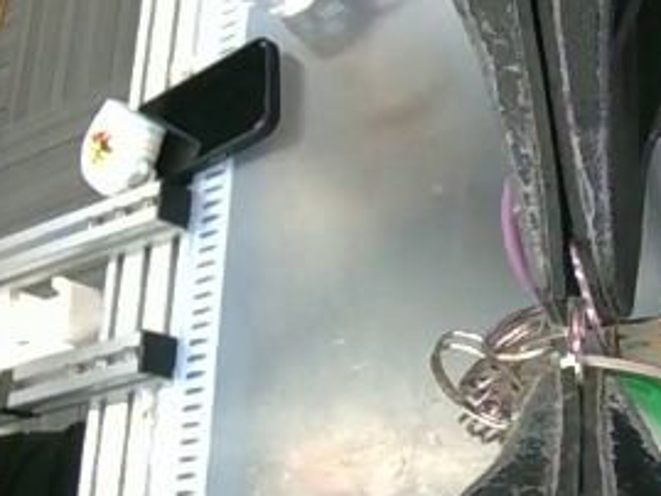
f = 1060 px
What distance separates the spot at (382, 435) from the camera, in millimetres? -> The distance from the camera to the spot at (382, 435) is 607 millimetres.
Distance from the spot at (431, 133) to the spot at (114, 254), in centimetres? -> Going straight from the spot at (114, 254) to the spot at (431, 133) covers 28.5 centimetres.
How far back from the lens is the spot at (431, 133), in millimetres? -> The depth of the spot at (431, 133) is 652 millimetres.
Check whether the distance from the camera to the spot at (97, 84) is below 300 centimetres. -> Yes
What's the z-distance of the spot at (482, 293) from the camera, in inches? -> Seen from the camera, the spot at (482, 293) lies at a depth of 23.1 inches.
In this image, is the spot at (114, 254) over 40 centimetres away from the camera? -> Yes
